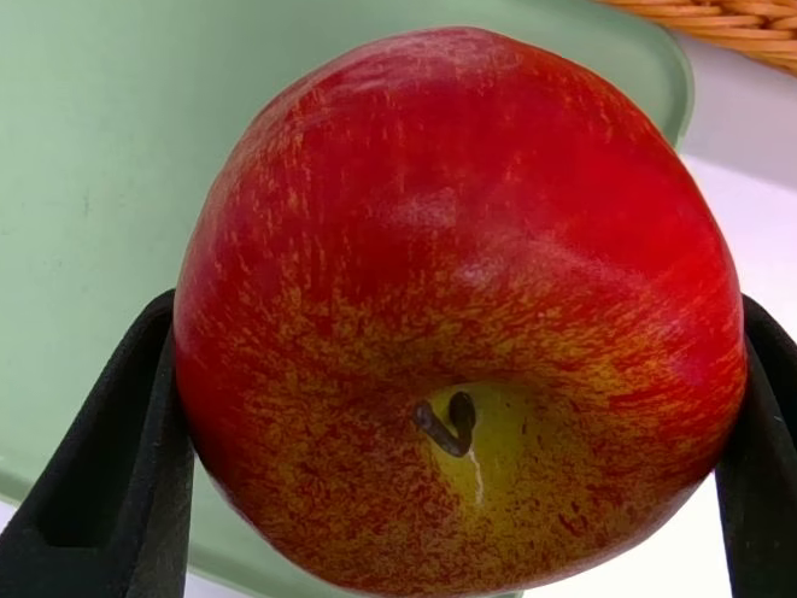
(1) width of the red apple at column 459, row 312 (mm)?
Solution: 65 mm
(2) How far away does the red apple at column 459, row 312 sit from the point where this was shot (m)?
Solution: 0.078 m
